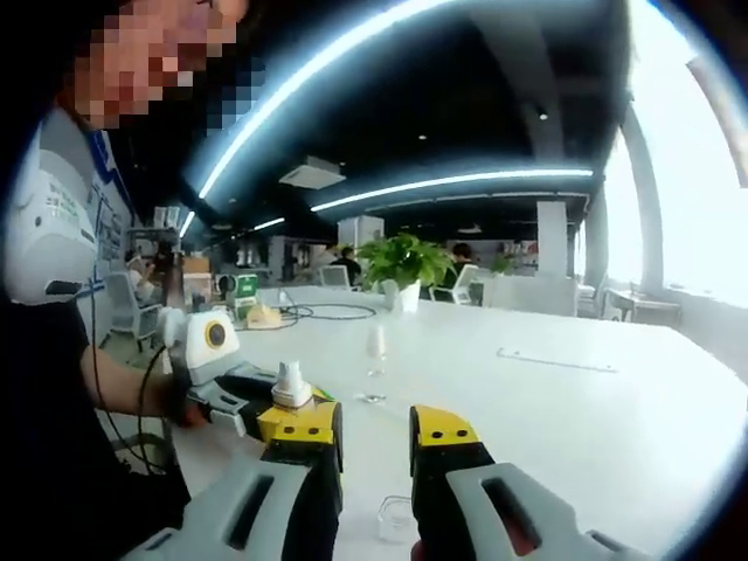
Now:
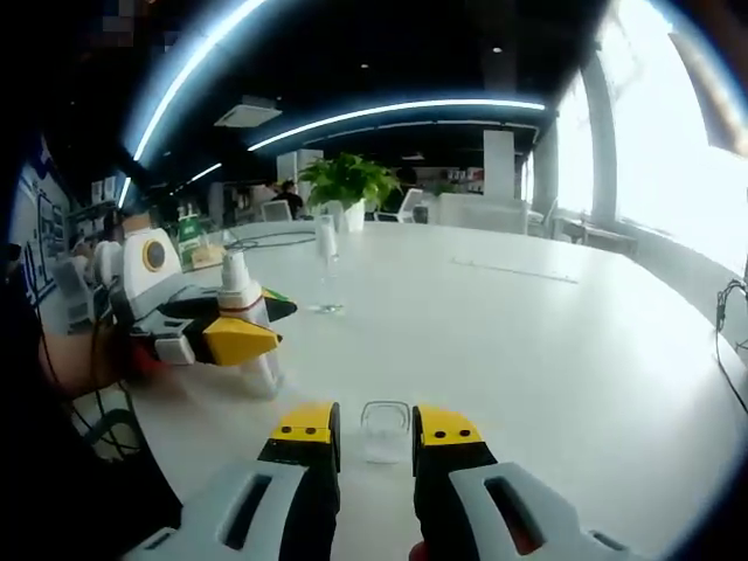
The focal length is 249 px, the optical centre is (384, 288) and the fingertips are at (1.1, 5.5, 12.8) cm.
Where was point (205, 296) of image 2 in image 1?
[259, 378]
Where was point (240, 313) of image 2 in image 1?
[291, 410]
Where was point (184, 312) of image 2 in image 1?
[239, 390]
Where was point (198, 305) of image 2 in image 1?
[253, 387]
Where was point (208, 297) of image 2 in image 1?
[263, 381]
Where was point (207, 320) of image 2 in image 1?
[261, 407]
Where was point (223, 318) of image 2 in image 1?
[276, 409]
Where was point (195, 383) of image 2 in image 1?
[240, 444]
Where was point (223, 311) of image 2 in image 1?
[276, 404]
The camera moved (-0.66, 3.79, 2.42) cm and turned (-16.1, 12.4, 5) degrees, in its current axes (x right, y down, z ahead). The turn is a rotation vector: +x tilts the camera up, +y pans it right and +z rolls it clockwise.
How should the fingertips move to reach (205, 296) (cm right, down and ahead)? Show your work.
In image 1: (259, 378)
Lens distortion: too large to triangulate
Depth ~ 17.5 cm
Right of the camera ~ -15.7 cm
Down from the camera ~ 0.7 cm
Offset = (right, down, depth) - fingertips = (-15.7, 0.7, 17.5) - (1.1, 5.5, 12.8) = (-16.8, -4.8, 4.7) cm
Between the fingers? no
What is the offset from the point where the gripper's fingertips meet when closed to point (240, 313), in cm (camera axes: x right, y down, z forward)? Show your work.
In image 1: (291, 410)
Lens distortion: too large to triangulate
Depth ~ 14.2 cm
Right of the camera ~ -9.4 cm
Down from the camera ~ 1.7 cm
Offset = (right, down, depth) - fingertips = (-9.4, 1.7, 14.2) - (1.1, 5.5, 12.8) = (-10.5, -3.8, 1.4) cm
Between the fingers? no
